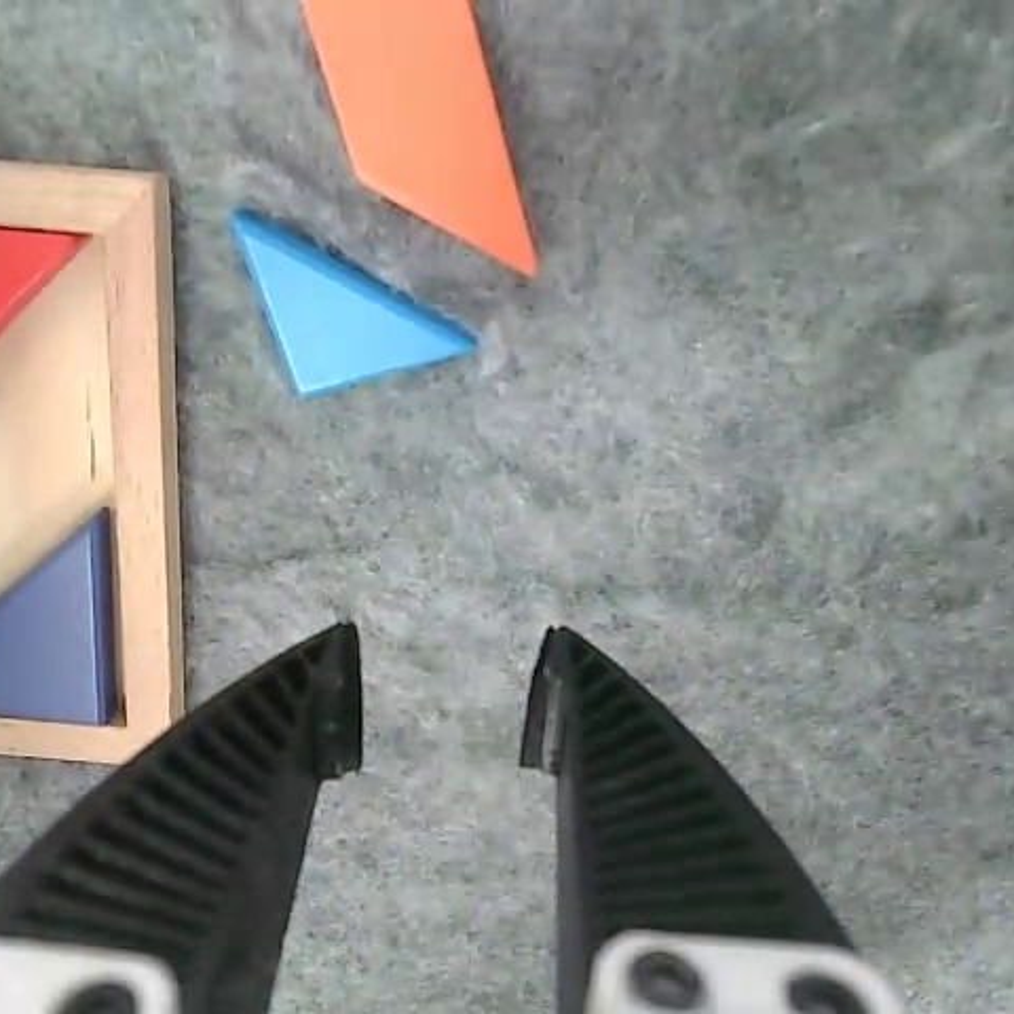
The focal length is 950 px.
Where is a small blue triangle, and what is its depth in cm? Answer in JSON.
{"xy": [345, 328], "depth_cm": 16.8}
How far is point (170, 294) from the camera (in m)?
0.173
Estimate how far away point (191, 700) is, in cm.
20.8
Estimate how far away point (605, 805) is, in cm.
9.5
